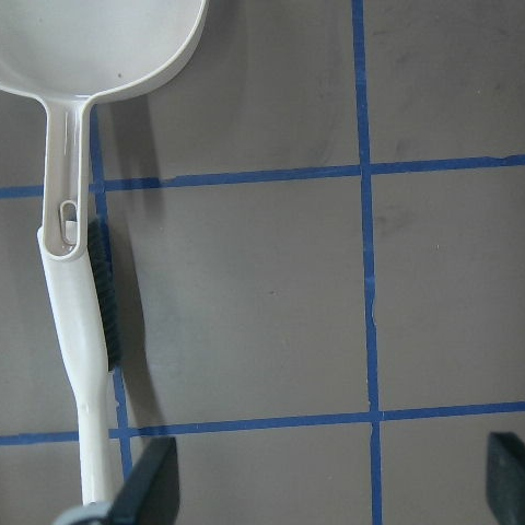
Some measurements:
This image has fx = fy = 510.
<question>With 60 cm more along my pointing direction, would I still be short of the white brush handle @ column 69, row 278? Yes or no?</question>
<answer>no</answer>
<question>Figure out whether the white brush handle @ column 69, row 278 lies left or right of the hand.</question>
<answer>Left.</answer>
